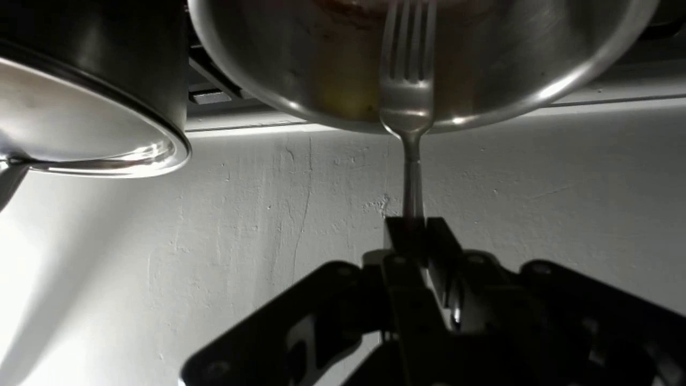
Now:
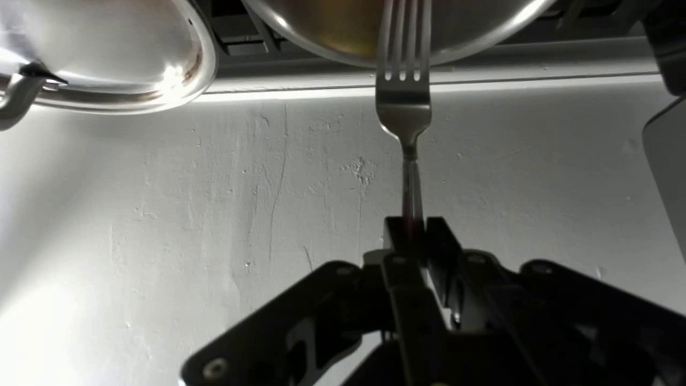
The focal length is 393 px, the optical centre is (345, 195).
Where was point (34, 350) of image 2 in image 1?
[83, 374]
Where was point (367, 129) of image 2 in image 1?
[393, 163]
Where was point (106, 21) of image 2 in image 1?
[59, 120]
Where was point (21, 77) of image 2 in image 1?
[6, 167]
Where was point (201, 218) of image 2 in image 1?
[228, 254]
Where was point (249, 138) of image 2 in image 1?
[274, 172]
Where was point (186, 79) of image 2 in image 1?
[169, 149]
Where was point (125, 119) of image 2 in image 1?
hidden
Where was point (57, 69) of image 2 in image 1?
[38, 155]
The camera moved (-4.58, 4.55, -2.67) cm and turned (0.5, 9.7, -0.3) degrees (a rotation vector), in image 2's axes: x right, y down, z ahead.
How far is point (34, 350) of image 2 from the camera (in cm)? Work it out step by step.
Same point in image 1: (83, 374)
Lens distortion: small
With the camera's turn undone = (83, 374) rotated by (-0.5, -9.7, 0.3) degrees = (-29, 403)
Parallax in x = -29 - 34 = -63 px
Pixels from centre = -29 - 345 = -374 px
Depth = (focal length * move right - pixels from centre * move ahead) / parallax = (393 * (-4.58) - (-374) * (-2.67)) / (-63) = (-1799.94 - 998.58) / (-63) = -2798.52 / (-63) = 44.4 cm
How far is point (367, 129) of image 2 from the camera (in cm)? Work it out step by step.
Same point in image 1: (393, 163)
Lens distortion: small
With the camera's turn undone = (393, 163) rotated by (-0.5, -9.7, 0.3) degrees = (326, 167)
Parallax in x = 326 - 367 = -41 px
Pixels from centre = 326 - 345 = -19 px
Depth = (focal length * move right - pixels from centre * move ahead) / parallax = (393 * (-4.58) - (-19) * (-2.67)) / (-41) = (-1799.94 - 50.73) / (-41) = -1850.67 / (-41) = 45.1 cm
